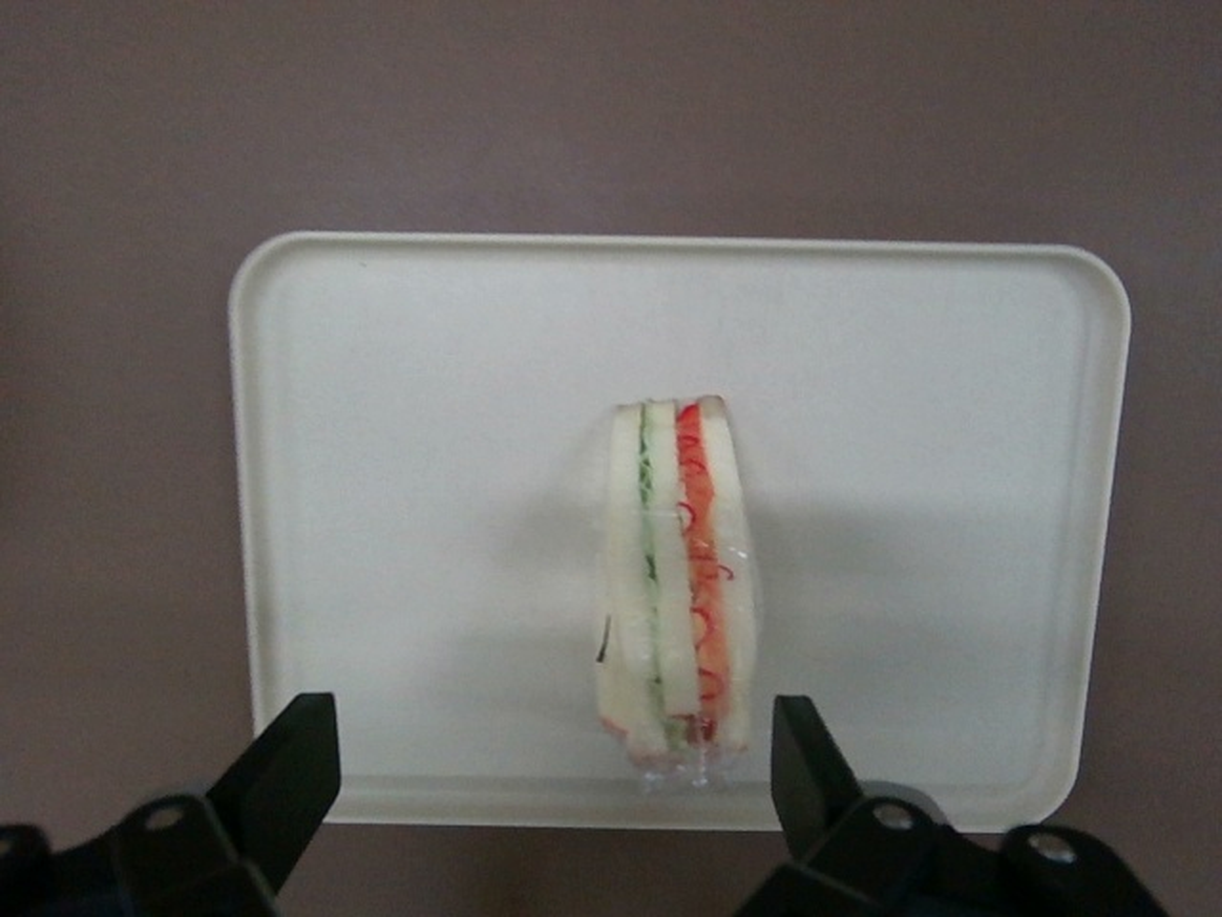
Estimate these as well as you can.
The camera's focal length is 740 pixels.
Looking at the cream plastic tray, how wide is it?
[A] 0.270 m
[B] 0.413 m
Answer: A
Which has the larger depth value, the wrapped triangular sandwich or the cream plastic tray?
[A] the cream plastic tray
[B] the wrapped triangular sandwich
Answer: A
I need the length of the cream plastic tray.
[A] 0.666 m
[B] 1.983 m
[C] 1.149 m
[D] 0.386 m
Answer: D
